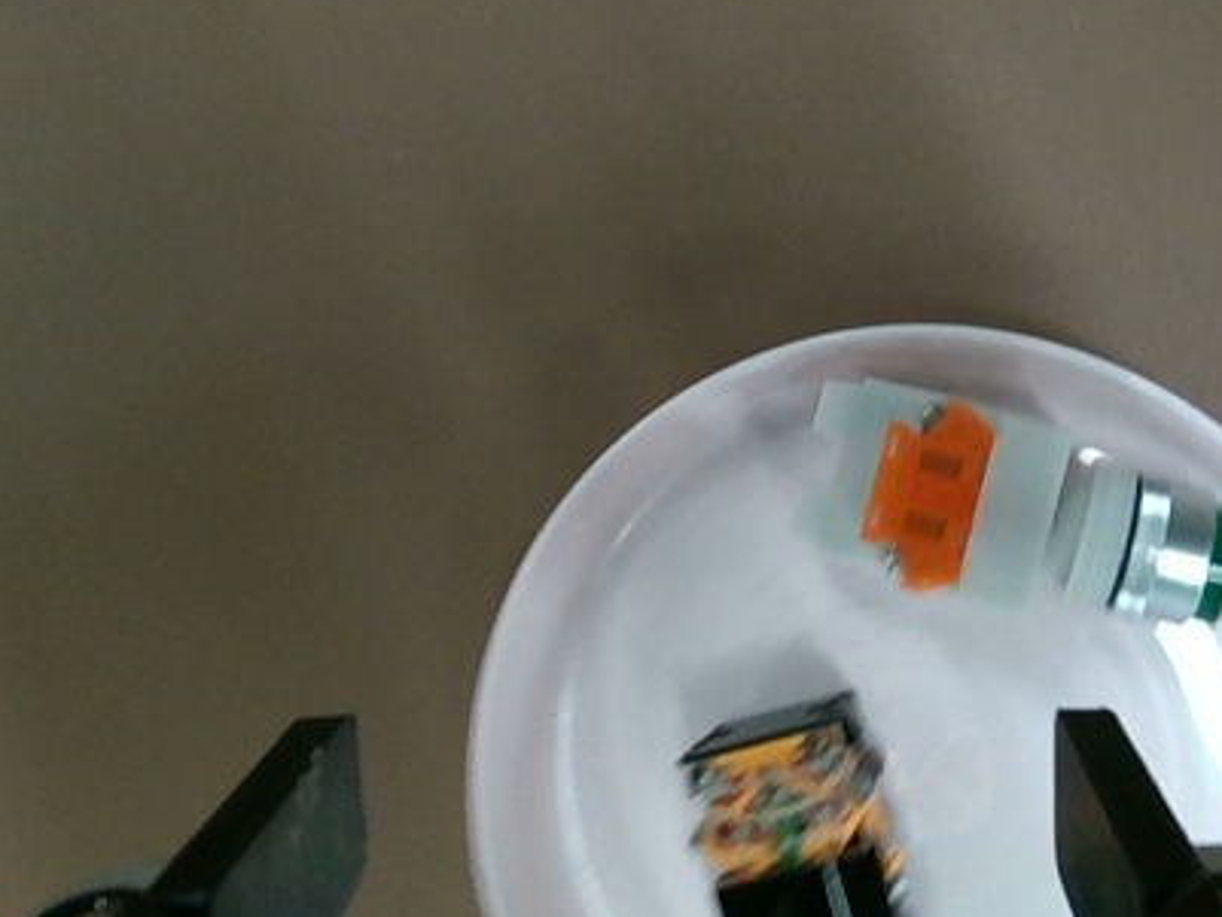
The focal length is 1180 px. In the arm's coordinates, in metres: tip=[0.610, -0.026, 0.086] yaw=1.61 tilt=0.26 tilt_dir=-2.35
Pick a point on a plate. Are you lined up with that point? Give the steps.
Plate: pixel (671, 604)
Where the gripper would land: (803, 616)
Offset right in the image ≈ -0.028 m
Offset up in the image ≈ 0.002 m
Image right, in the arm's axes = (cos(yaw), sin(yaw)) = (cos(1.61), sin(1.61)) = (-0.039, 0.999)
Image up, in the arm's axes = (-sin(yaw), cos(yaw)) = (-0.999, -0.039)
Move = offset right × image right + offset up × image up = -0.028 × (-0.039, 0.999) + 0.002 × (-0.999, -0.039) = (-0.001, -0.028) m
New position = tip + move = (0.610, -0.026) + (-0.001, -0.028) = (0.609, -0.054) m
Distance to move = √((-0.001)² + (-0.028)²) = 0.028 m
Lined up (within 0.02 m)? 0.028 ≥ 0.02, so no
